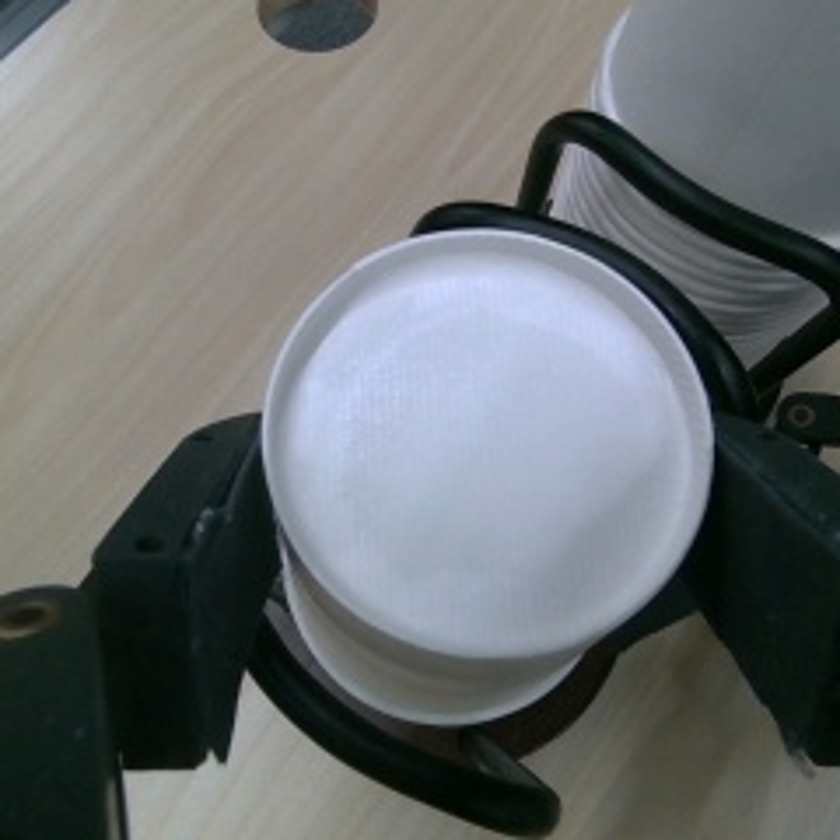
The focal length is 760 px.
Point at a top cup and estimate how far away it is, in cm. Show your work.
Location: (488, 463)
Edge pixels: (276, 512), (713, 429)
Size in pixels = √((713 - 276)² + (512 - 429)²) = 445 px
Real size ≈ 5.0 cm
Distance = focal length · real size / size in pixels = 760 · 5.0 / 445 = 8.5 cm
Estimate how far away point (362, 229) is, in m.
0.277
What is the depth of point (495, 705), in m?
0.091
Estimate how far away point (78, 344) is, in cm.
26.1
